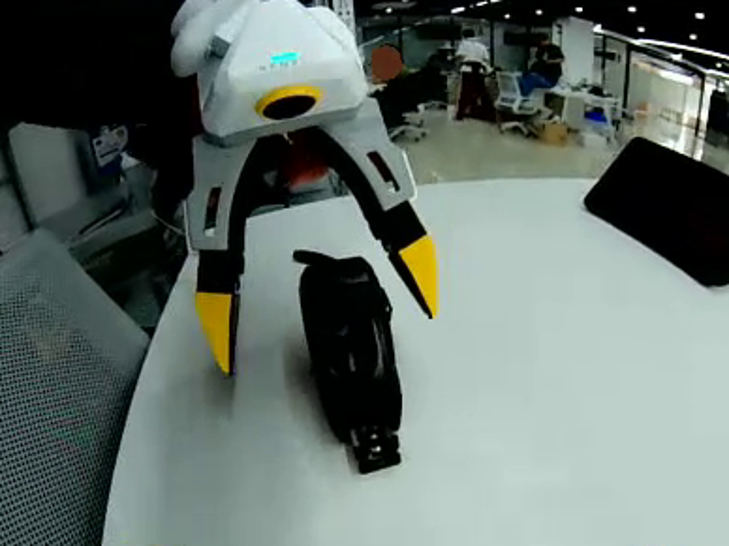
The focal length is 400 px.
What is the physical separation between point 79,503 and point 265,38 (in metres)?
0.304

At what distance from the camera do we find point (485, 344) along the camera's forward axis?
0.907ft

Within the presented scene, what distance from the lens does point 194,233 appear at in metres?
0.206

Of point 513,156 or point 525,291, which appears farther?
point 513,156

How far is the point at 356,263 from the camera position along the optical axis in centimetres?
23.6

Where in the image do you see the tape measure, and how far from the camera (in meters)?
(350, 353), 0.203 meters

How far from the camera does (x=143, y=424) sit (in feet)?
0.829

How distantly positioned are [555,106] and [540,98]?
7.77 inches

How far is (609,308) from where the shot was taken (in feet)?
0.962

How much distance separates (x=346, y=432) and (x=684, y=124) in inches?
229.73

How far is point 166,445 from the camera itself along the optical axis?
0.233 m

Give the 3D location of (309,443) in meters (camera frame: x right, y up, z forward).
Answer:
(-0.035, -0.101, 0.222)

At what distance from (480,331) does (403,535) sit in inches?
6.66

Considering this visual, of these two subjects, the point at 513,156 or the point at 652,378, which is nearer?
the point at 652,378

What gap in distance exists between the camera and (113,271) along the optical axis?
1.453 m

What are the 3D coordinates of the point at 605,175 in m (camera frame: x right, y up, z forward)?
(0.325, 0.153, 0.471)

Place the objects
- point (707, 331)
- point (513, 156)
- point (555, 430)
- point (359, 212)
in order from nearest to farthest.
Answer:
point (555, 430) → point (707, 331) → point (359, 212) → point (513, 156)

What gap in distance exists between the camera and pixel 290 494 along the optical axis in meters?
0.191
